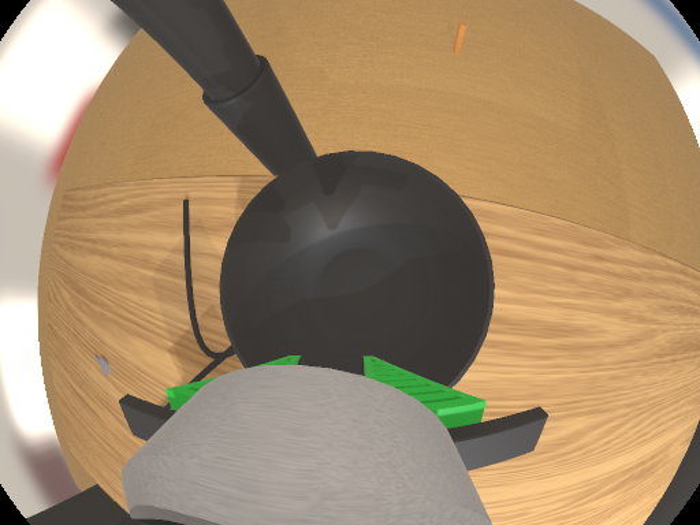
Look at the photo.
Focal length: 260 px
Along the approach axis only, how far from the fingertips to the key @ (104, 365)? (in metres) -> 0.103 metres
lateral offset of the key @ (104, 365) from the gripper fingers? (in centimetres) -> left 34.5 centimetres
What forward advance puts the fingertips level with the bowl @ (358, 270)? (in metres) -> 0.087 metres
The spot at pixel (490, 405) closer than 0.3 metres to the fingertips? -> yes
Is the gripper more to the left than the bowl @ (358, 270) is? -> yes
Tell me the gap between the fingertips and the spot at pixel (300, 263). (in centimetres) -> 10.0 centimetres
